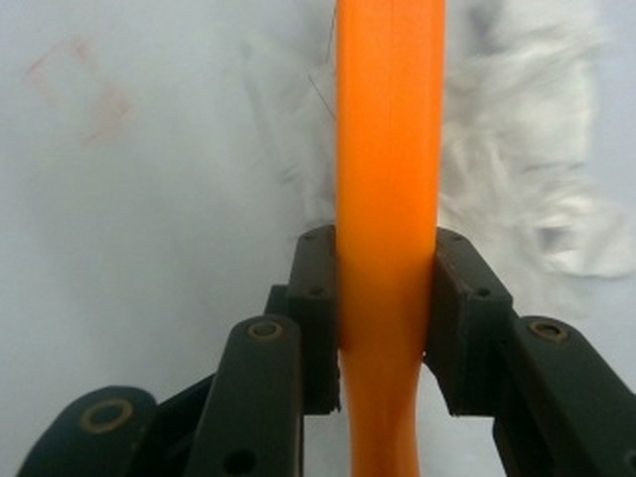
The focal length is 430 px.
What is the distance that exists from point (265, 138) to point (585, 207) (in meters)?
0.13

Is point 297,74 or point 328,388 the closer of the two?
point 328,388

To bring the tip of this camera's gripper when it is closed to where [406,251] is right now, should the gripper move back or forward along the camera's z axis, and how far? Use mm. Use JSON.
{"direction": "back", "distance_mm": 23}

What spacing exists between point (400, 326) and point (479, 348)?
0.067 ft

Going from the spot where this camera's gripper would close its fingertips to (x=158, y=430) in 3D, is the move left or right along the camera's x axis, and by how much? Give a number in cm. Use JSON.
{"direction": "left", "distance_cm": 3.7}

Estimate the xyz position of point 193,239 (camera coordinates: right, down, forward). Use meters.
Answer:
(-0.050, 0.000, 0.177)

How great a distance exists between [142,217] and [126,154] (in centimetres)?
2.8

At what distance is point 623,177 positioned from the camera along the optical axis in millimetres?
166

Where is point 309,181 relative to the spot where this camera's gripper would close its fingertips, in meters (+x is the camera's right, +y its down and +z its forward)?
(-0.018, -0.029, 0.064)

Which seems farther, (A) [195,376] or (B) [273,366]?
(A) [195,376]

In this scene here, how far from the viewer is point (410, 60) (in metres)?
0.08

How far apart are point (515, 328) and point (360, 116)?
48 mm

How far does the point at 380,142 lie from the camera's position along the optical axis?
0.277ft

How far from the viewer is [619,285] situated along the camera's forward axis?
0.16 meters

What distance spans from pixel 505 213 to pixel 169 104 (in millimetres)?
146

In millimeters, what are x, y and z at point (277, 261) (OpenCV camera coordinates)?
(-16, 9, 172)

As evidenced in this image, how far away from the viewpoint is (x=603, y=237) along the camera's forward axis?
0.535 ft

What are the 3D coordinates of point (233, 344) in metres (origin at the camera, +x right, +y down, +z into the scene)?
(-0.013, 0.017, 0.069)

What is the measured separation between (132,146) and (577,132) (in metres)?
0.18

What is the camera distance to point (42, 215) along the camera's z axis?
183mm

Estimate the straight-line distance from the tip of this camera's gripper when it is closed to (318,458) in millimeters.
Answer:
94

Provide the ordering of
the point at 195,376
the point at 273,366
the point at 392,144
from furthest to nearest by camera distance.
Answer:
the point at 195,376
the point at 392,144
the point at 273,366

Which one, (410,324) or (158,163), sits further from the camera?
(158,163)

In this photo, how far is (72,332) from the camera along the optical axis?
0.579 feet

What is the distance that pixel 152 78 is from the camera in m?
0.19

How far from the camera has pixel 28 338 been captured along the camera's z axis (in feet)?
0.58

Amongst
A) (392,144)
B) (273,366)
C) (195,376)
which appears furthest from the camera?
(195,376)
